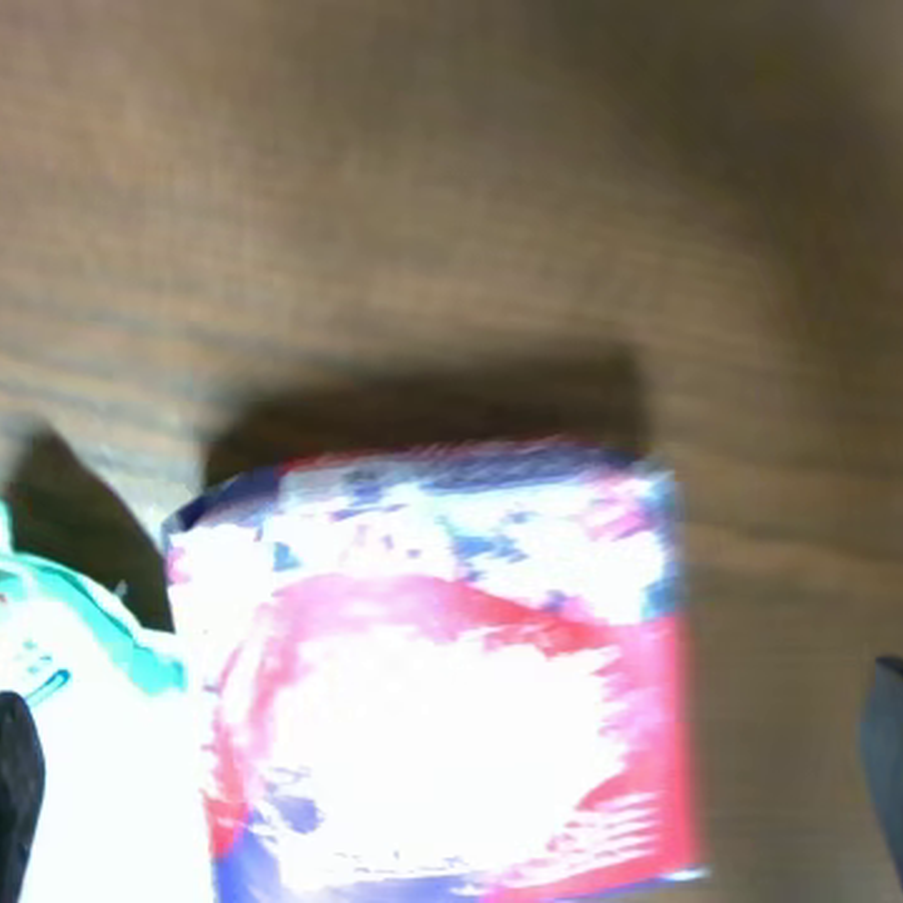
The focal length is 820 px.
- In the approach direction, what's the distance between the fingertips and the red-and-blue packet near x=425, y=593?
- 8.4cm
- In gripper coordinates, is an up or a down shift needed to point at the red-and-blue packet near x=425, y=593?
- down
